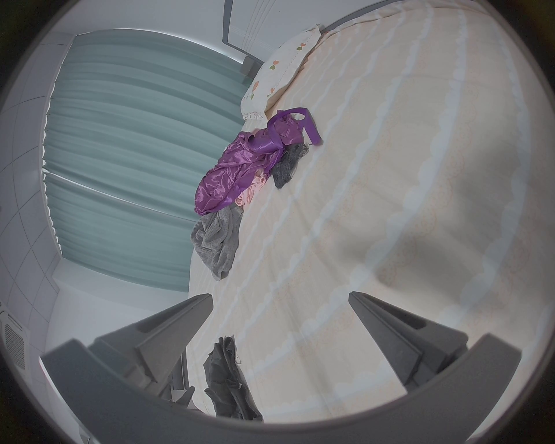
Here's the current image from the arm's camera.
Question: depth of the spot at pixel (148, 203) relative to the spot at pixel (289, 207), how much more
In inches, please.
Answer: Roughly 43 in.

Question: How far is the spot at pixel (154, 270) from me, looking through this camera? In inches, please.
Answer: That's 73 in.

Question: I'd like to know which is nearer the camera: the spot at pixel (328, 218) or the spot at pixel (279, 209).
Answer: The spot at pixel (328, 218) is nearer the lens.

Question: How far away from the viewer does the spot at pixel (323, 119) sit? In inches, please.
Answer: 8 in from the camera.

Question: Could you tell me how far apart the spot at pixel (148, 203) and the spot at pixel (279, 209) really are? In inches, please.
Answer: They're about 70 in apart.

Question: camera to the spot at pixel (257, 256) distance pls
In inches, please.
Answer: Around 11 in.

